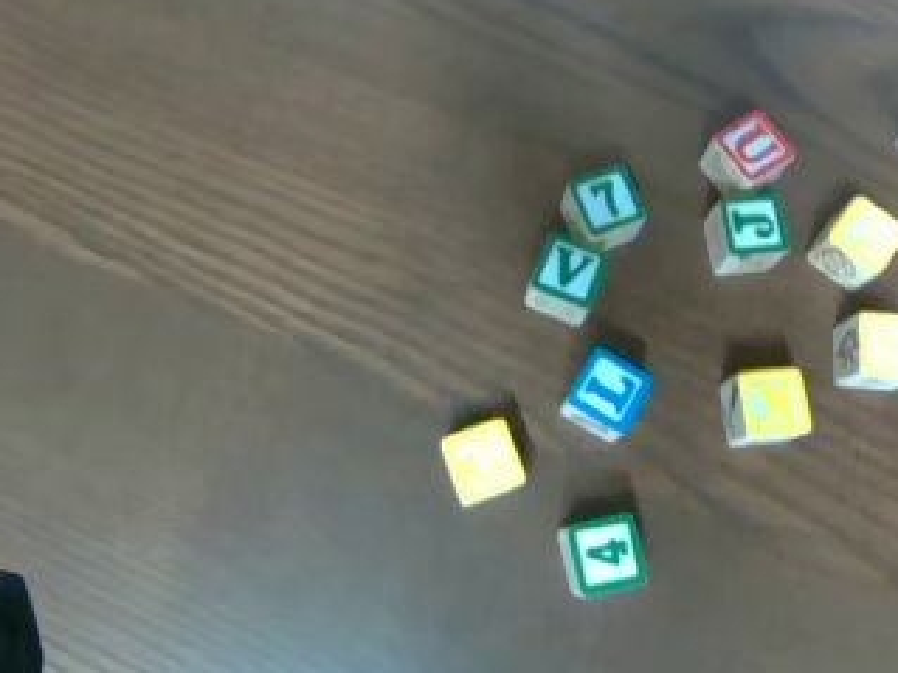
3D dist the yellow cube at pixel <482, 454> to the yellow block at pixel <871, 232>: 0.21m.
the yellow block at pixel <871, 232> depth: 0.44m.
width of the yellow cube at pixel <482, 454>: 0.03m.
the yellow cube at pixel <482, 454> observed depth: 0.40m.
